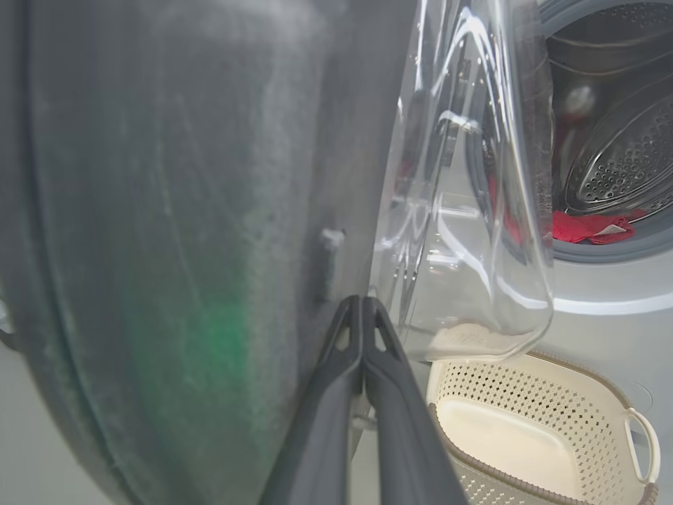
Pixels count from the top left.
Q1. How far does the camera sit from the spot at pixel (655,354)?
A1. ~14.9 in.

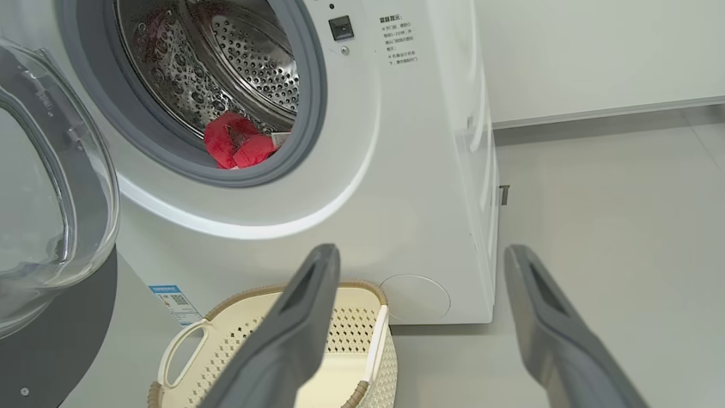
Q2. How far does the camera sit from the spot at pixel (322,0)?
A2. ~14.6 in.

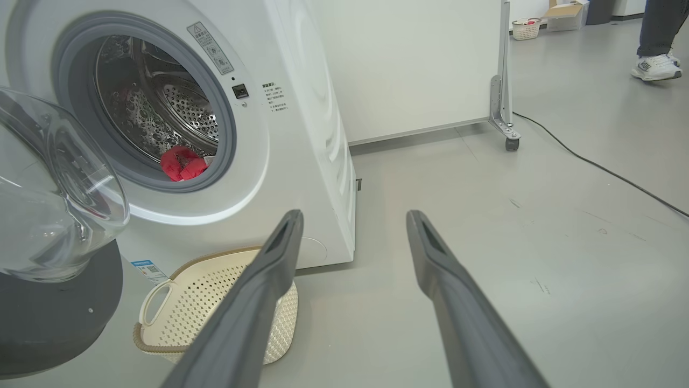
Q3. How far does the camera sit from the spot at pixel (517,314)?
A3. ~16.6 in.

